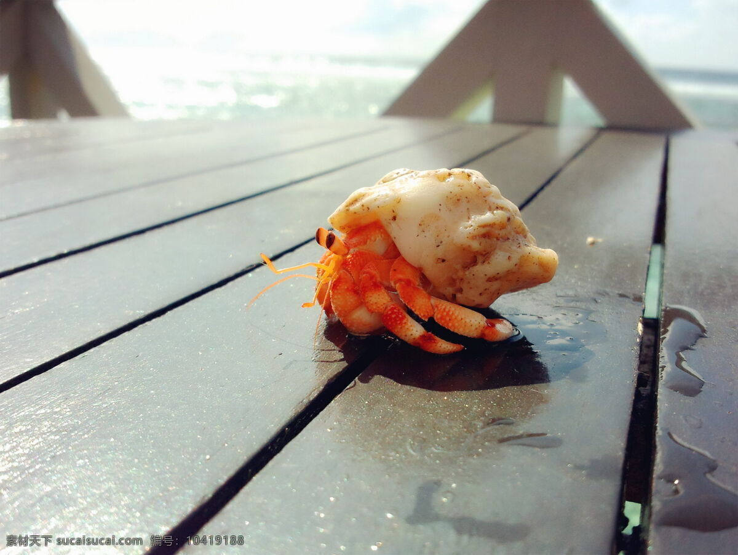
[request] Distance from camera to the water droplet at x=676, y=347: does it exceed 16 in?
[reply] no
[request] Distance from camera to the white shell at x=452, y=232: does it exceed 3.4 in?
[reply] yes
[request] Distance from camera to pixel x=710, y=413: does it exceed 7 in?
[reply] no
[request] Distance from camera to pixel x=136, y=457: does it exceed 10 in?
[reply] no
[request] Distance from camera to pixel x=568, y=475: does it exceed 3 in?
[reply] yes
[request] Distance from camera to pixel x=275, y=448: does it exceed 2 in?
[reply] yes
